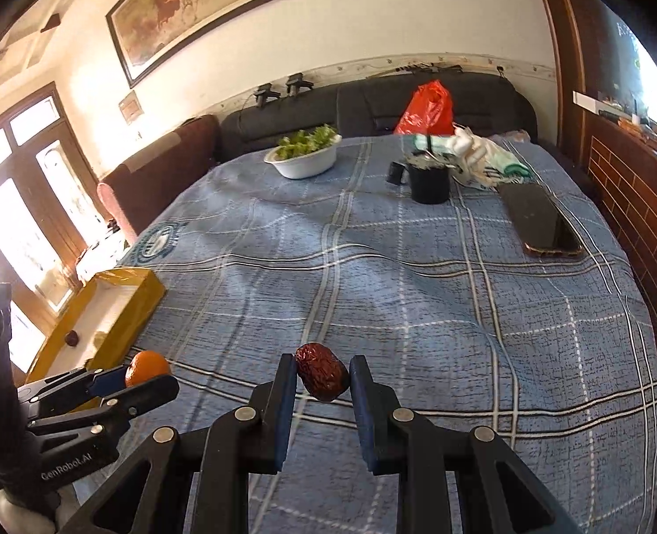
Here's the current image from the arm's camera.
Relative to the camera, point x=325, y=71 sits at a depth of 1334mm.
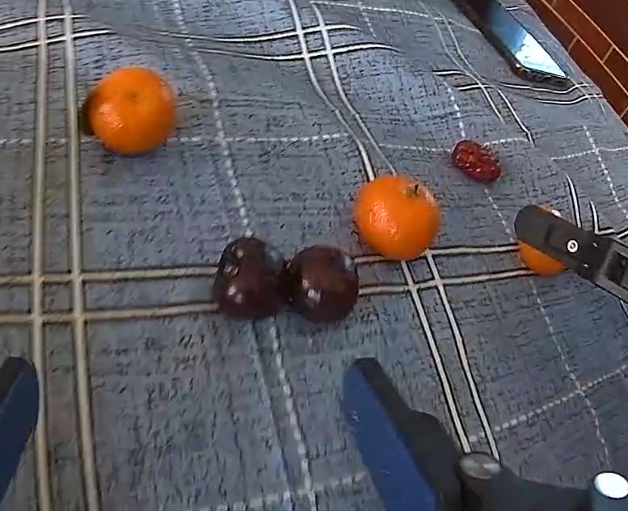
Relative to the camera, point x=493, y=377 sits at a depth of 211mm.
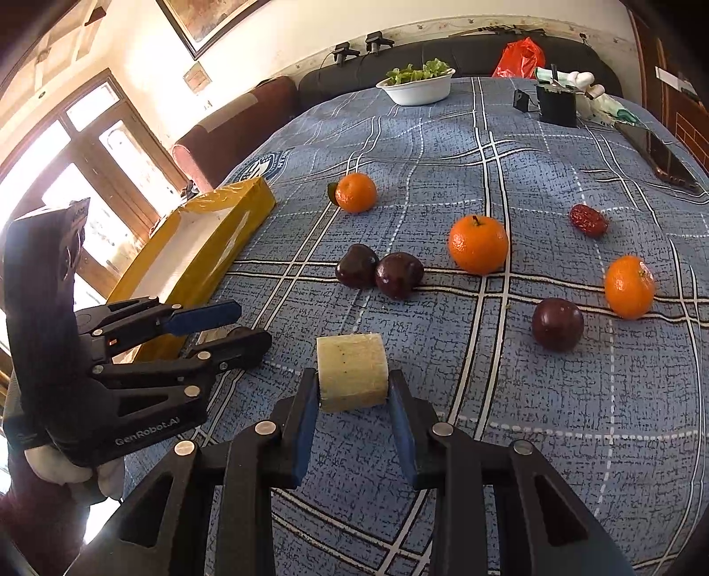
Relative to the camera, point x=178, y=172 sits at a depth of 2608mm.
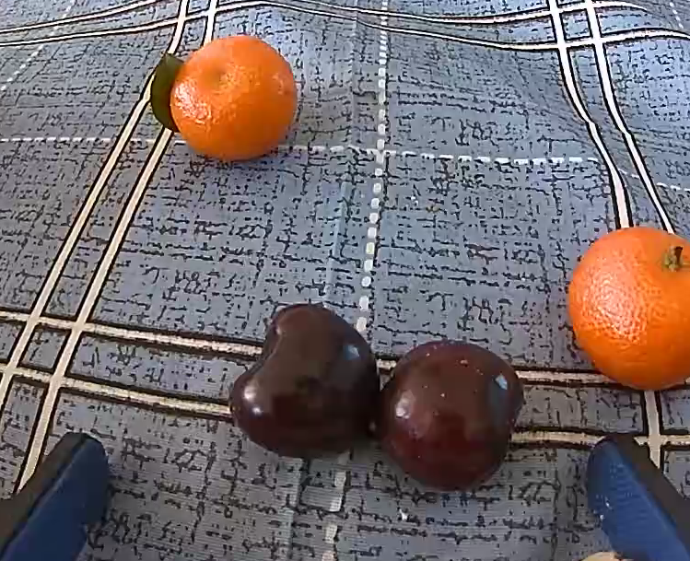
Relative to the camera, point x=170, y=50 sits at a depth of 202mm.
